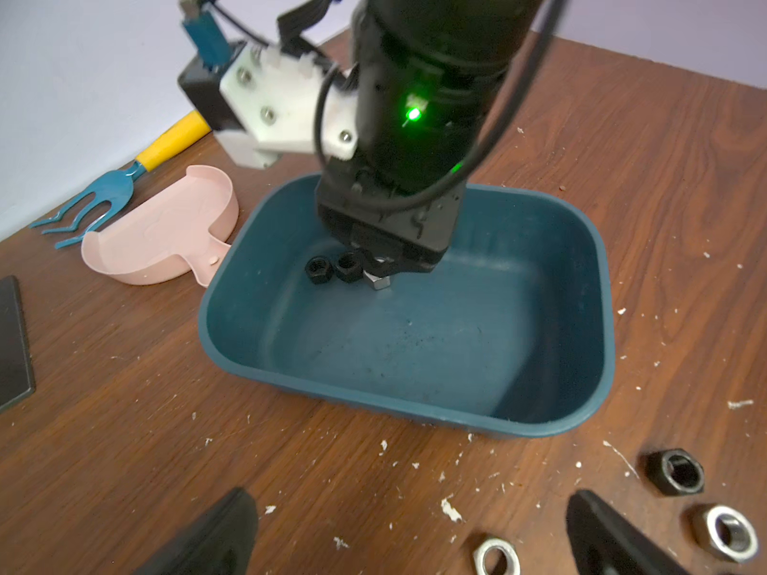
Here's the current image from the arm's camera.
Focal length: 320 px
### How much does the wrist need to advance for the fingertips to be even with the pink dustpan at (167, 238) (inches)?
10.2 in

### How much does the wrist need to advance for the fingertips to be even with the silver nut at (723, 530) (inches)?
2.0 in

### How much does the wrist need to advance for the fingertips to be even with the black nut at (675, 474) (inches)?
2.9 in

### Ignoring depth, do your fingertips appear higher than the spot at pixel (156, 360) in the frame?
no

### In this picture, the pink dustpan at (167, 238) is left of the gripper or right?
left

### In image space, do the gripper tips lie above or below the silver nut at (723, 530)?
above

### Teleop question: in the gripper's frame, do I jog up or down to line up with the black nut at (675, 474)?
down

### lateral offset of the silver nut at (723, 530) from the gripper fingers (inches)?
right by 7.2 in

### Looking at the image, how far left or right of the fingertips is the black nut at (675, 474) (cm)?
right by 16.7 cm

